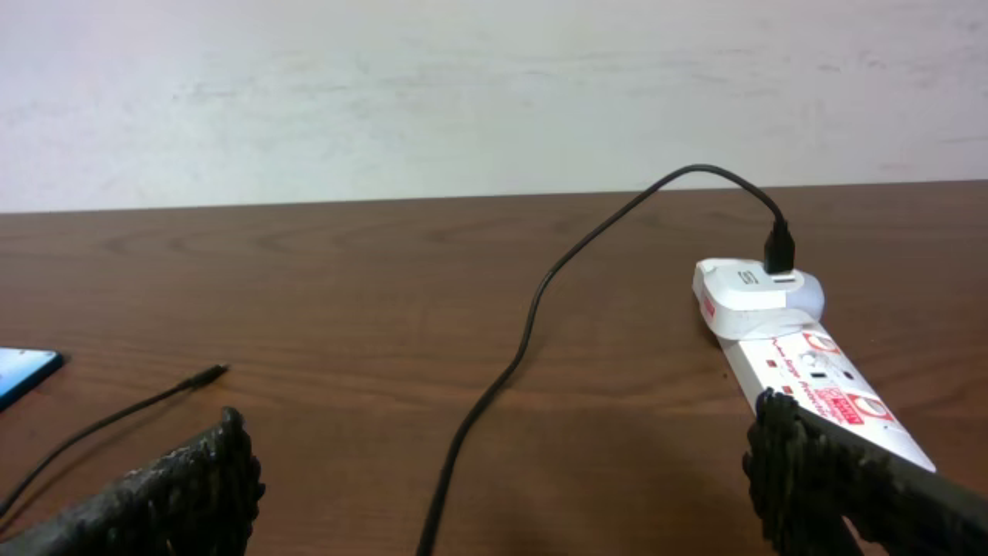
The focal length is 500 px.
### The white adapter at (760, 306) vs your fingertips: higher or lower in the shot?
In the shot, the white adapter at (760, 306) appears higher than the fingertips.

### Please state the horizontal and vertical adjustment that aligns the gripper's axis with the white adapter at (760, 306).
It's 16.7 cm to the right and 7.5 cm down in the gripper's frame.

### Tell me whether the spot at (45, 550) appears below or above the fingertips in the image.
In the image, the spot at (45, 550) is below the fingertips.

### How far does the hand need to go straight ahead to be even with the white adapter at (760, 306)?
20.3 cm along the approach axis.

